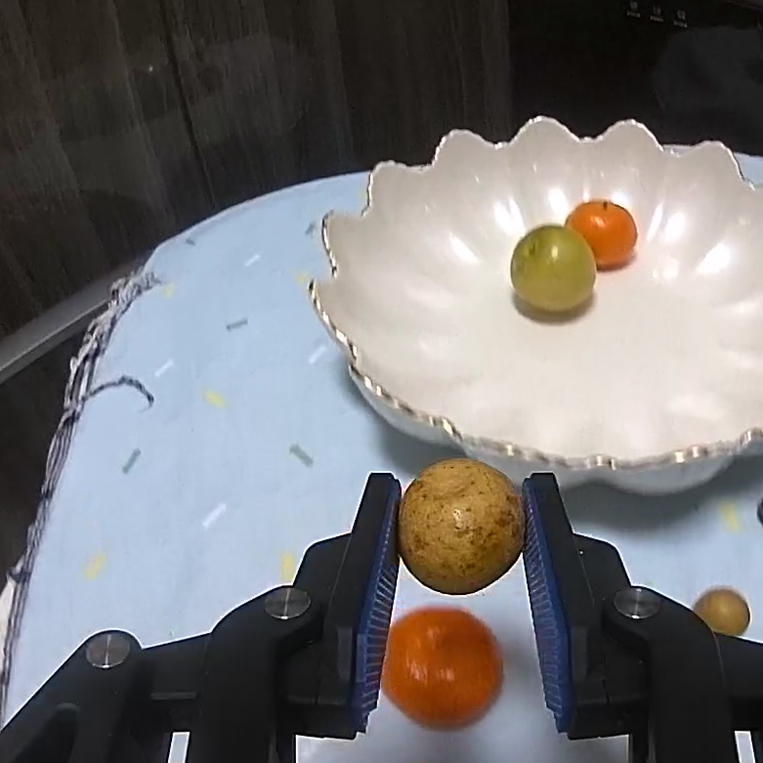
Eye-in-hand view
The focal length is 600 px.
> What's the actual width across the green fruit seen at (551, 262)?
1.8 inches.
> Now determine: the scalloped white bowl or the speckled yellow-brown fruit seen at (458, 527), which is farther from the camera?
The scalloped white bowl.
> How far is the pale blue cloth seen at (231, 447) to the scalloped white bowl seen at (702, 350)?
10.1 inches.
